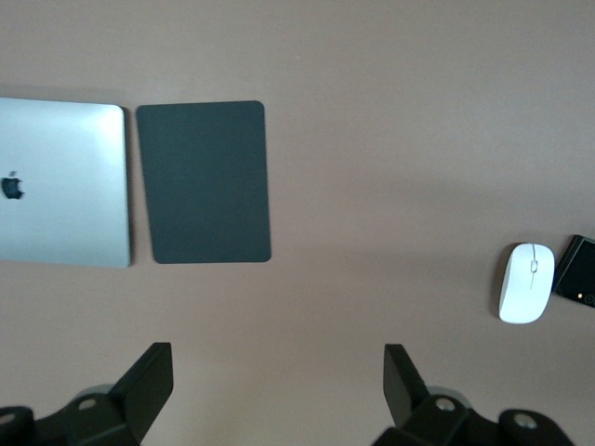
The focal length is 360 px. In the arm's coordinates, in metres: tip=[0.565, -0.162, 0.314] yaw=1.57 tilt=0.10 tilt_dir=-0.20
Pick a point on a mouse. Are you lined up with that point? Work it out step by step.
Mouse: at (530, 268)
Where the gripper would land: (297, 229)
Offset right in the image ≈ 0.299 m
Offset up in the image ≈ -0.053 m
Image right, in the arm's axes = (cos(yaw), sin(yaw)) = (cos(1.57), sin(1.57)) = (0.001, 1.000)
Image up, in the arm's axes = (-sin(yaw), cos(yaw)) = (-1.000, 0.001)
Move = offset right * image right + offset up * image up = 0.299 * (0.001, 1.000) + (-0.053) * (-1.000, 0.001) = (0.053, 0.299) m
Target = tip + move = (0.565, -0.162) + (0.053, 0.299) = (0.618, 0.137) m
Length of the move = sqrt(0.053^2 + 0.299^2) = 0.304 m
Lined up (within 0.02 m)? 0.304 >= 0.02, so no
